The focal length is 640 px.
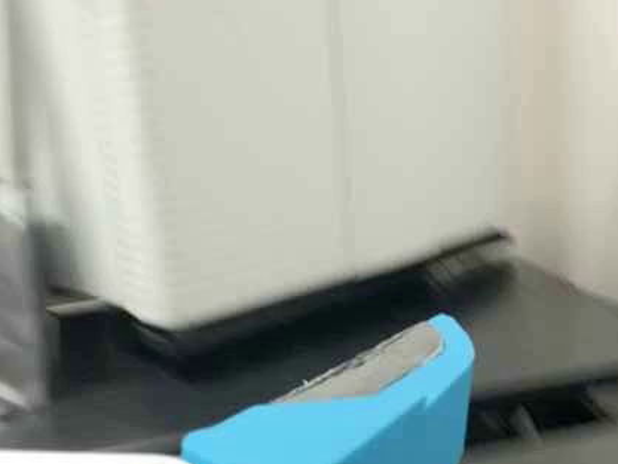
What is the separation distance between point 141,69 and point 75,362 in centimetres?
19.9

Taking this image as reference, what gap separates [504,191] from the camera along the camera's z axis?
0.516 metres

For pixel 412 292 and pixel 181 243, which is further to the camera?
pixel 412 292

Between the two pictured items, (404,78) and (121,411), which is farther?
(404,78)

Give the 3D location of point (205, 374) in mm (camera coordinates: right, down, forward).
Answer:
(-59, 82, 377)

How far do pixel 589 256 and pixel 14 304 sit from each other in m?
0.389

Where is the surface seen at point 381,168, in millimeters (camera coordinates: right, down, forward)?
(47, -41, 420)

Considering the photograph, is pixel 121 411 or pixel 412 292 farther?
pixel 412 292

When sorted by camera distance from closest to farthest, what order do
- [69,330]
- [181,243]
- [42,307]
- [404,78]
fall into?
[181,243] < [42,307] < [404,78] < [69,330]

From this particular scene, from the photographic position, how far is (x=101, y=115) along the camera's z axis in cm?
34.9

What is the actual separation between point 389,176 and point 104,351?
21.8 centimetres

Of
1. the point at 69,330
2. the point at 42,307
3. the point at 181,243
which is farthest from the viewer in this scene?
the point at 69,330

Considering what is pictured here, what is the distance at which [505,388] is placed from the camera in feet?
1.083

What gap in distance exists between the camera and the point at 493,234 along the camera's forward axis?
51.9 cm

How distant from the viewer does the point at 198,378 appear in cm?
37.3

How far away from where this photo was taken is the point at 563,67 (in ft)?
1.616

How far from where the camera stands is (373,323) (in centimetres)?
42.8

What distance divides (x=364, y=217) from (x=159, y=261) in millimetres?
138

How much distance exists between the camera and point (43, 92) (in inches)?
15.95

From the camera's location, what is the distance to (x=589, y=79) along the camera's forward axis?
467 millimetres

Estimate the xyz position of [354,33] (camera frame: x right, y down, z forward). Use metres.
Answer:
(0.028, -0.120, 0.393)

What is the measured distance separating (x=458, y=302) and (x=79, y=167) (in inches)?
10.32

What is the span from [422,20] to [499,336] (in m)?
0.214
